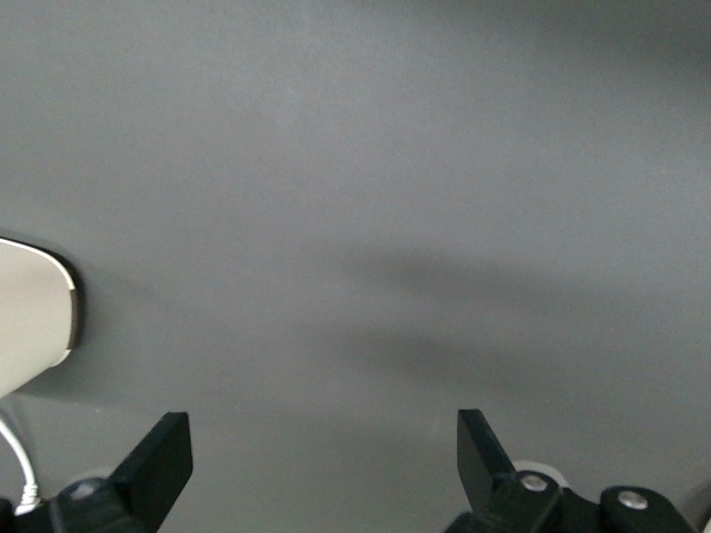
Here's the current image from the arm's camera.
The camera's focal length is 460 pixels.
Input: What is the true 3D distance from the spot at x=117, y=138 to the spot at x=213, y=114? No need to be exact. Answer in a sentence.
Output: The straight-line distance between the spot at x=117, y=138 and the spot at x=213, y=114 is 10 cm.
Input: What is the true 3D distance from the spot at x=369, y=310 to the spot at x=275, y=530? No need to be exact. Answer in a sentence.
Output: The straight-line distance between the spot at x=369, y=310 and the spot at x=275, y=530 is 31 cm.
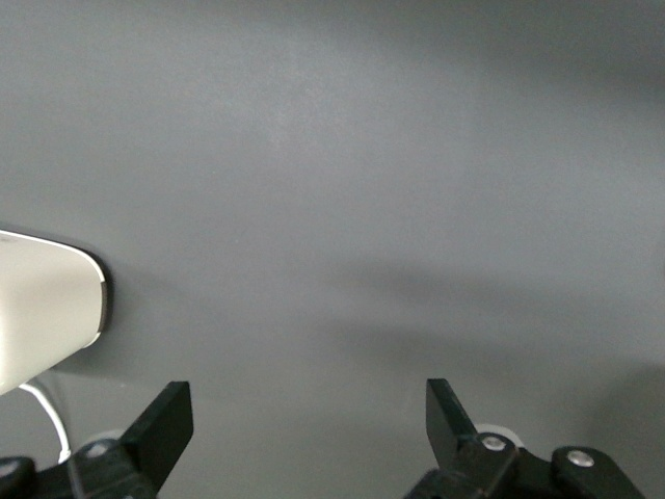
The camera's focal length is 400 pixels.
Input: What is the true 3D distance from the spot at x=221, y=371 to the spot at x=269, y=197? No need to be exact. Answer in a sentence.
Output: The straight-line distance between the spot at x=221, y=371 and the spot at x=269, y=197 is 24 cm.
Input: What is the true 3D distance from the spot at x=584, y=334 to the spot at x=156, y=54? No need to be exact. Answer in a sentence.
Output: The straight-line distance between the spot at x=584, y=334 and the spot at x=156, y=54 is 61 cm.
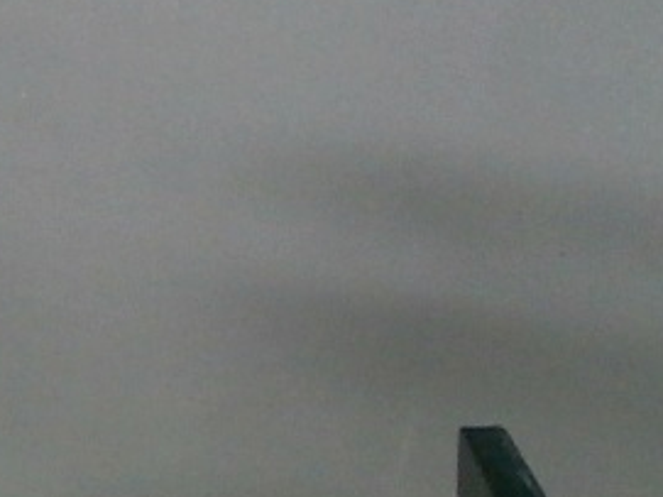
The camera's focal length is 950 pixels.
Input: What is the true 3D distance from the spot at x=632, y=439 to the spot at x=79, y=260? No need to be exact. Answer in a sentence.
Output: The straight-line distance between the spot at x=632, y=439 and the spot at x=79, y=260 is 33 cm.
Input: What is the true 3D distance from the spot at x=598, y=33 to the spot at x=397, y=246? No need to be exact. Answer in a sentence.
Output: The straight-line distance between the spot at x=598, y=33 and the spot at x=397, y=246 is 16 cm.
